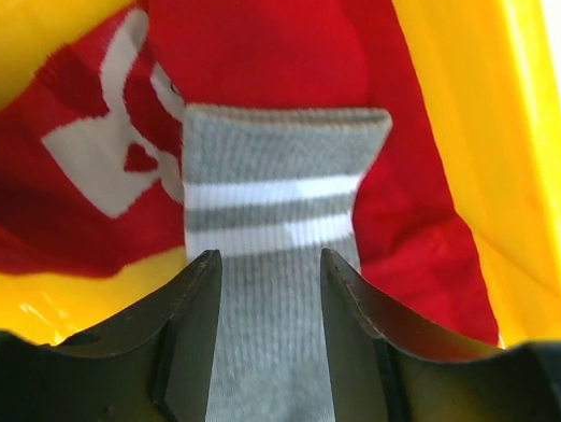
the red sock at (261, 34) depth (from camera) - 13.0 cm
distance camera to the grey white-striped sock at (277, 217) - 15.3 cm
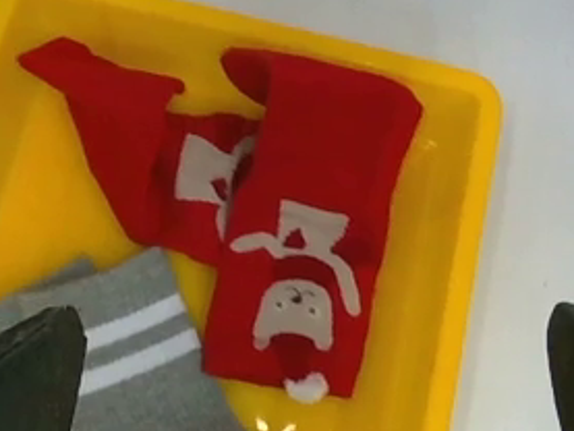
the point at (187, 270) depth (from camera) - 41.1 cm
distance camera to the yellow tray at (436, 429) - 34.2 cm
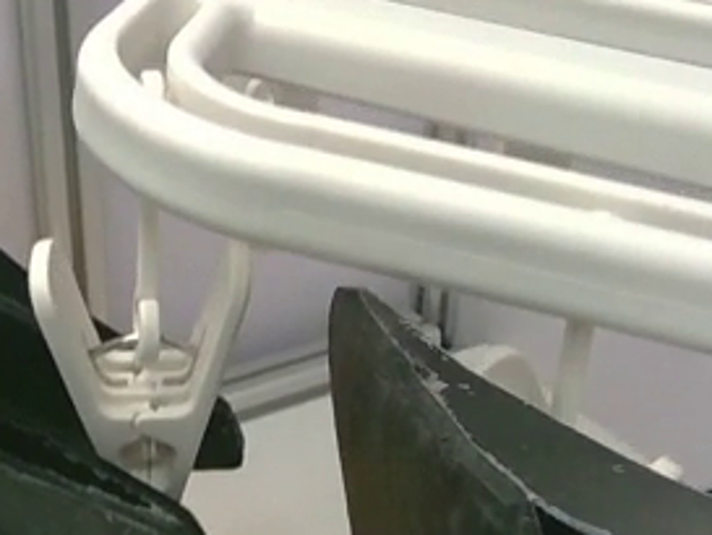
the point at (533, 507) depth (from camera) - 8.3 cm
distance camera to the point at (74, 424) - 16.0 cm
